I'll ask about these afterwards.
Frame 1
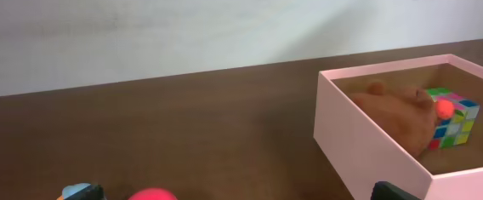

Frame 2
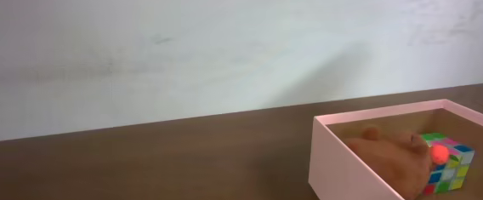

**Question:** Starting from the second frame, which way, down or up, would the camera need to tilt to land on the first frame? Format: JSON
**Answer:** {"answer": "down"}

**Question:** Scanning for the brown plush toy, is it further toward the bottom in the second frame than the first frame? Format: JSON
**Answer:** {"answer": "yes"}

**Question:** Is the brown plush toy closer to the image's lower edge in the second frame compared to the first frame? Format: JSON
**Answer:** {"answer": "yes"}

